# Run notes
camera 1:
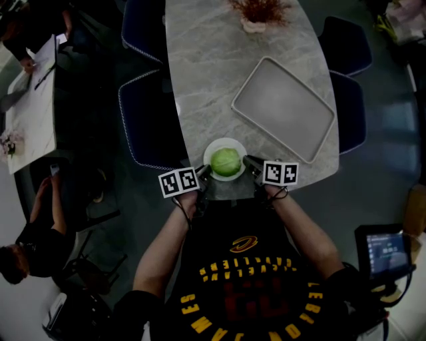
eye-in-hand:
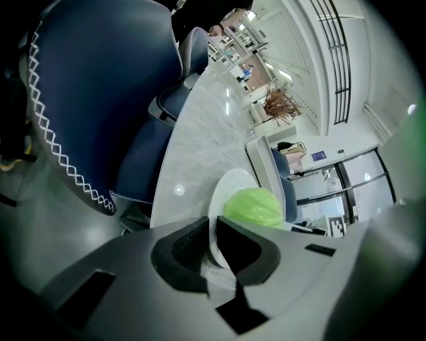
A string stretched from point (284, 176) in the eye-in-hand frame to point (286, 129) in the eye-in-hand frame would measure 349.2 cm.
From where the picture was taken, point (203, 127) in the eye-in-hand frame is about 15.9 cm away.
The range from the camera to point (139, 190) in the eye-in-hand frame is 30.4 cm.
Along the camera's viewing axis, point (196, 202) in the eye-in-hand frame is 11.7 cm out.
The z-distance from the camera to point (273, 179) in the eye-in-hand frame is 42.8 cm.
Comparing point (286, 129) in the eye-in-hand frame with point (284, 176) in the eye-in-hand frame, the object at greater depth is point (286, 129) in the eye-in-hand frame.
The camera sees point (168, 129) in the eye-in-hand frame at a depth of 44.2 cm.
